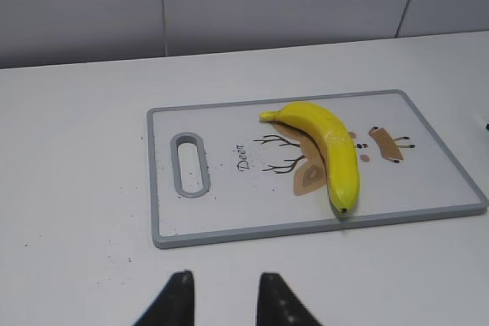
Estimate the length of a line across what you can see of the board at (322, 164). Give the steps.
Physical size ≈ 36.4 cm
Endpoints: (150, 179), (451, 154)
Apparent size = √((451 − 150)² + (179 − 154)²) = 302 px
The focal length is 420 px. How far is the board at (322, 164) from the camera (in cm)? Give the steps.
Distance from the camera = focal length × physical size ÷ apparent size = 420 × 36.4 ÷ 302 = 50.6 cm
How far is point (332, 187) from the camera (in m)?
0.438
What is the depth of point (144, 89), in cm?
60.6
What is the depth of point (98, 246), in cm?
42.1
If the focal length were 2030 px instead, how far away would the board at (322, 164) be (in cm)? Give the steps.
Distance from the camera = focal length × physical size ÷ apparent size = 2030 × 36.4 ÷ 302 = 244.7 cm
